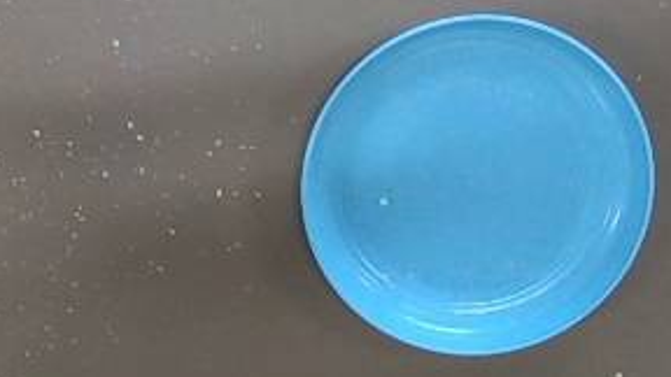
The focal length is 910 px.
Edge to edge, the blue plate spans 20 cm.
